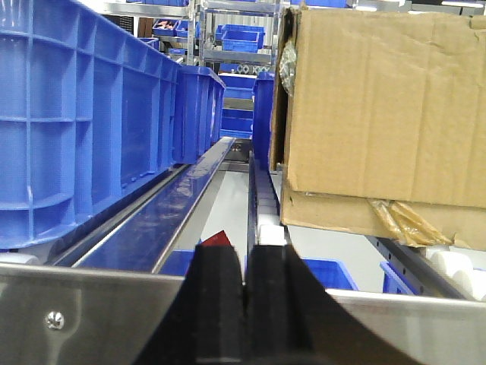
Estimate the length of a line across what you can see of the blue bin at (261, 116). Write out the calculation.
Actual size ≈ 15.5 cm
Edges: (259, 160), (264, 72)
Apparent size = √((264 - 259)² + (160 - 72)²) = 88 px
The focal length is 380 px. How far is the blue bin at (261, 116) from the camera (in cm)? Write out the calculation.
Depth = focal length × actual size / apparent size = 380 × 15.5 / 88 = 66.9 cm
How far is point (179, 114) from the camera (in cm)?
61.8
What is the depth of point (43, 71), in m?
0.238
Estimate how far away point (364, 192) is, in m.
0.323
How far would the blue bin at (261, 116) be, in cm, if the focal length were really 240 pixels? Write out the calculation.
Depth = focal length × actual size / apparent size = 240 × 15.5 / 88 = 42.3 cm
